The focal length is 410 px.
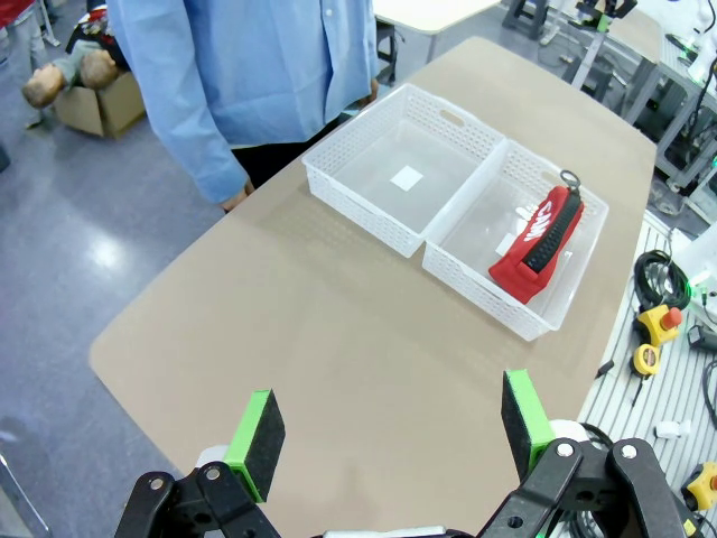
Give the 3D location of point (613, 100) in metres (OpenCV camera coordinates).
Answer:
(1.693, -1.179, 2.188)

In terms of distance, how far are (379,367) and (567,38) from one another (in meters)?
3.614

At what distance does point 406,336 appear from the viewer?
53.7 cm

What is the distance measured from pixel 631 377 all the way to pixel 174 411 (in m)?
0.812

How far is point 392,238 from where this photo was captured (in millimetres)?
577

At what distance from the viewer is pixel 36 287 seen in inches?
56.68

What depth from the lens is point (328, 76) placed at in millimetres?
690

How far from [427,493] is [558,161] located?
673 mm

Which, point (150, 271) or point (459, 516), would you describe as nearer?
point (459, 516)

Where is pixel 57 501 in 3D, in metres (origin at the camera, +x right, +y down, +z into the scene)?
(-1.115, 0.828, 1.019)

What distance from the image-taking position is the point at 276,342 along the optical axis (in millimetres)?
515

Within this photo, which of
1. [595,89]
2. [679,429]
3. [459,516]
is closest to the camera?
[459,516]

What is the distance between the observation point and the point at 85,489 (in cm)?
107.1

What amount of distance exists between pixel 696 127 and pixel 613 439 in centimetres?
228.1

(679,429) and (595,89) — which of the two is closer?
(679,429)

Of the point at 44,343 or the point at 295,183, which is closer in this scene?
the point at 295,183

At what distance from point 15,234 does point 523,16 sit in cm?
402.7

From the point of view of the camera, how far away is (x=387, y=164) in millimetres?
686

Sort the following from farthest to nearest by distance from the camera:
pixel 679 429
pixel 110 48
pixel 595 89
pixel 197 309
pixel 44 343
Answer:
pixel 595 89, pixel 110 48, pixel 44 343, pixel 679 429, pixel 197 309

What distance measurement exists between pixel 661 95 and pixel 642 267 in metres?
1.933

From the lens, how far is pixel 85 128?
1.843 m

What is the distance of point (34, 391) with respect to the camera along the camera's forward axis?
121.4 cm

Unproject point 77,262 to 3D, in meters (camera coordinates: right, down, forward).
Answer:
(-1.280, -0.059, 1.527)
